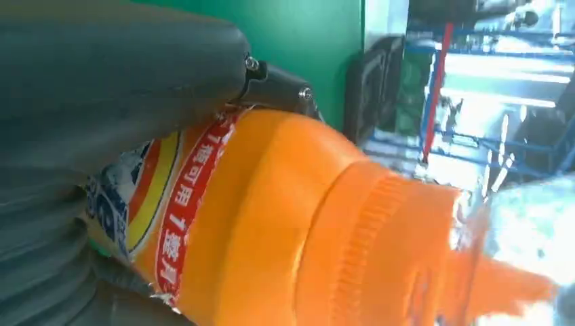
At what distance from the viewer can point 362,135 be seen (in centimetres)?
76.6

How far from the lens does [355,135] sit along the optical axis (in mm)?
733
